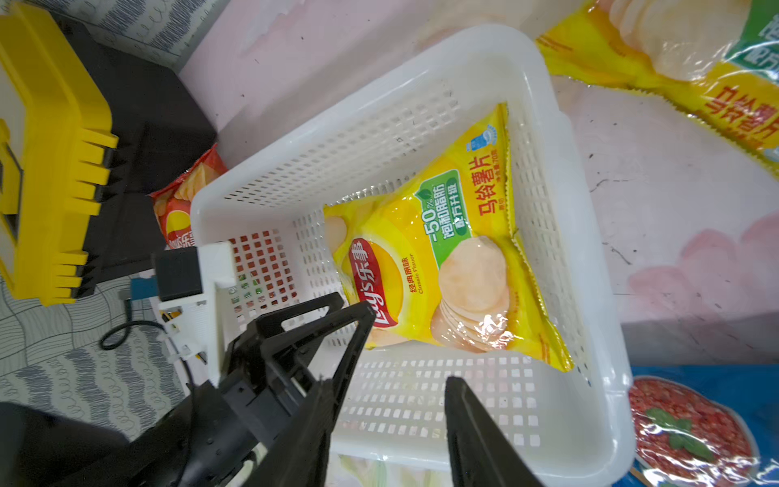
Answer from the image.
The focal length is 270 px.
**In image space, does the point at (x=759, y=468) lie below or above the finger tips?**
The point at (x=759, y=468) appears below the finger tips in the picture.

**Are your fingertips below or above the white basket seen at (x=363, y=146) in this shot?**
The fingertips appear below the white basket seen at (x=363, y=146) in the shot.

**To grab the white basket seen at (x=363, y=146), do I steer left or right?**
It's left for the white basket.

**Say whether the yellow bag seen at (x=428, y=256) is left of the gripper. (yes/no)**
no

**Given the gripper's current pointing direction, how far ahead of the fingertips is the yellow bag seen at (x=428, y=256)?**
Around 12.0 cm forward.

